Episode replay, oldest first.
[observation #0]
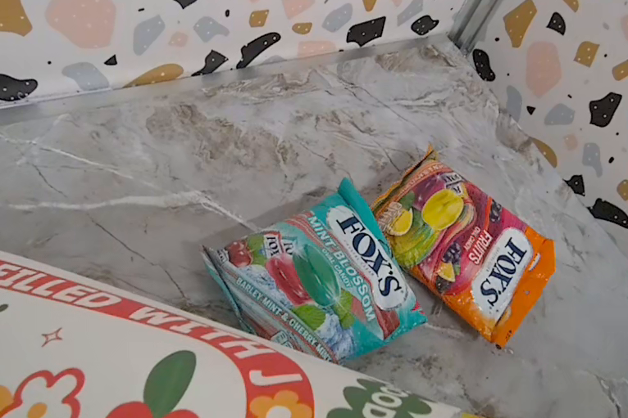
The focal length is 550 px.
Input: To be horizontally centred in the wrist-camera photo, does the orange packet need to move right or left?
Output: Left
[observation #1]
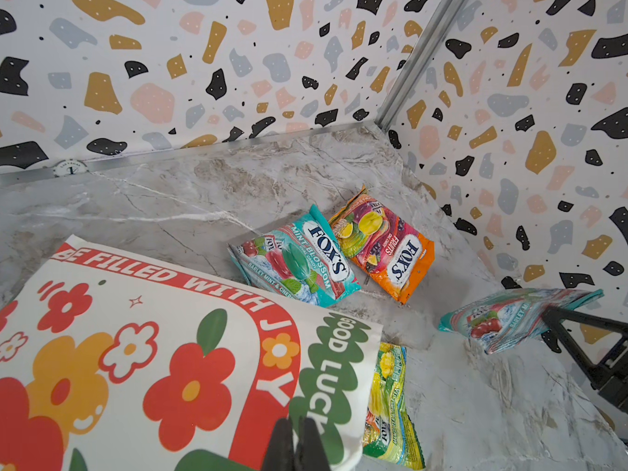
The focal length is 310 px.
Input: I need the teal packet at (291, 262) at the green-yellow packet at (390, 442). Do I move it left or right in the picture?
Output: Right
